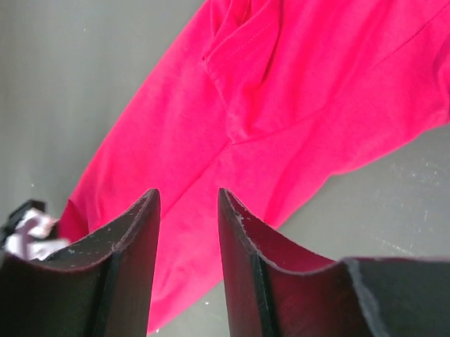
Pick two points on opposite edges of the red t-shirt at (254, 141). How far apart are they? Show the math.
True size ≈ 18.1 cm
Edges: (179, 36), (300, 206)
Apparent size = sqrt((300 - 179)^2 + (206 - 36)^2) = 209 px
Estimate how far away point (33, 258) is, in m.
0.24
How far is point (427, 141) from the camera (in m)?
0.22
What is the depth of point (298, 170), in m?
0.25
